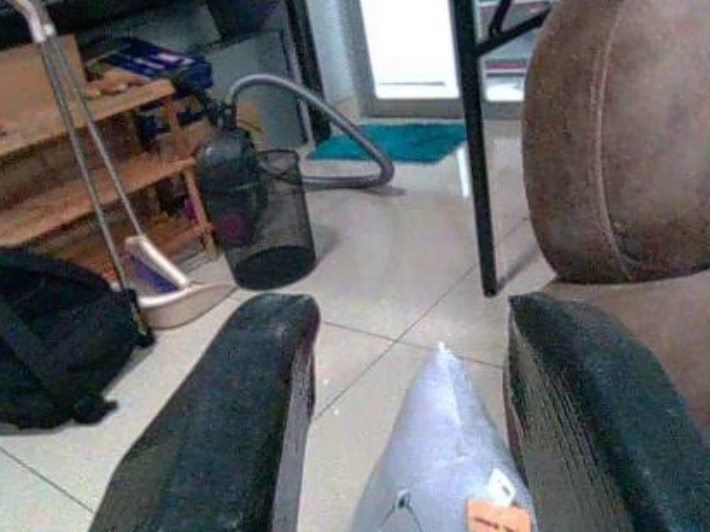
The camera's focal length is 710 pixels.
### For the spot at (x=474, y=277) and the spot at (x=541, y=456), whose distance to the camera is larger?
I think the spot at (x=474, y=277).

### Check which of the spot at (x=657, y=316) and the spot at (x=543, y=525) is farther from the camera.
the spot at (x=657, y=316)

### How much farther away does the spot at (x=308, y=363) sit than the spot at (x=189, y=425)?
Close to 2 centimeters.

### Where along the depth axis is the spot at (x=517, y=365), counting from the camera?
Around 10 centimeters.

